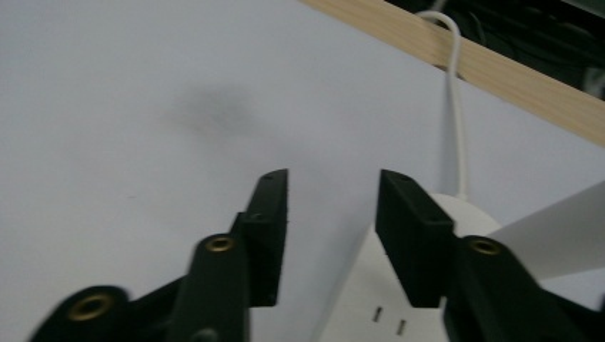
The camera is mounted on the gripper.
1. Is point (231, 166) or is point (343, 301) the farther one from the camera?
point (231, 166)
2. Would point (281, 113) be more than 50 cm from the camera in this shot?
no
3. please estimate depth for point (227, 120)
around 23.9 cm
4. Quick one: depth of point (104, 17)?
around 28.0 cm
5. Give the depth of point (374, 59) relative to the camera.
around 28.9 cm
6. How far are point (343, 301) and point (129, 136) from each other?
around 18.5 cm
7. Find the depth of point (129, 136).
around 22.4 cm
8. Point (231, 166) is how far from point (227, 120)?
around 4.1 cm
